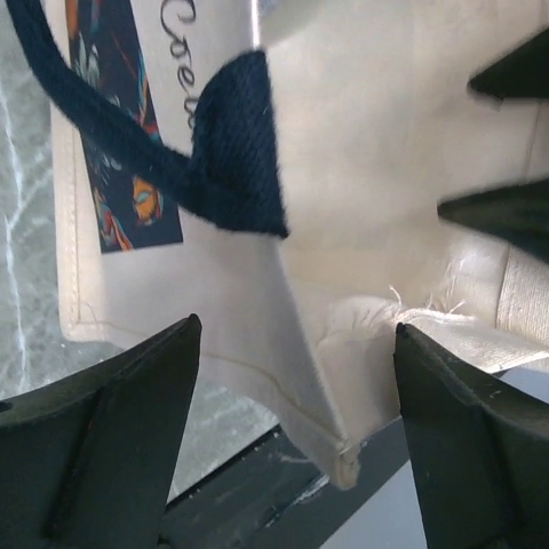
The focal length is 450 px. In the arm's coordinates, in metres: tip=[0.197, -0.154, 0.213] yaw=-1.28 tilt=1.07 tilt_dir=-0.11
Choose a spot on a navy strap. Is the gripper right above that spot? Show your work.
Navy strap: at (228, 183)
Where the gripper would land: (296, 330)
Offset right in the image: about -0.044 m
Offset up in the image: about 0.033 m
Image right, in the arm's axes = (cos(yaw), sin(yaw)) = (cos(-1.28), sin(-1.28)) = (0.287, -0.958)
Image up, in the arm's axes = (-sin(yaw), cos(yaw)) = (0.958, 0.287)
Move = offset right * image right + offset up * image up = -0.044 * (0.287, -0.958) + 0.033 * (0.958, 0.287) = (0.019, 0.052) m
Target = tip + move = (0.197, -0.154) + (0.019, 0.052) = (0.216, -0.102) m
Length of the move = sqrt(0.019^2 + 0.052^2) = 0.055 m
Lined up (within 0.02 m)? 0.055 >= 0.02, so no
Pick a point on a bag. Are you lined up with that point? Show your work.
Bag: at (352, 119)
Where the gripper would land: (296, 330)
Offset right in the image: about 0.106 m
Offset up in the image: about 0.131 m
Image right, in the arm's axes = (cos(yaw), sin(yaw)) = (cos(-1.28), sin(-1.28)) = (0.287, -0.958)
Image up, in the arm's axes = (-sin(yaw), cos(yaw)) = (0.958, 0.287)
Move = offset right * image right + offset up * image up = 0.106 * (0.287, -0.958) + 0.131 * (0.958, 0.287) = (0.156, -0.064) m
Target = tip + move = (0.197, -0.154) + (0.156, -0.064) = (0.353, -0.218) m
Length of the move = sqrt(0.156^2 + (-0.064)^2) = 0.169 m
Lined up (within 0.02 m)? 0.169 >= 0.02, so no
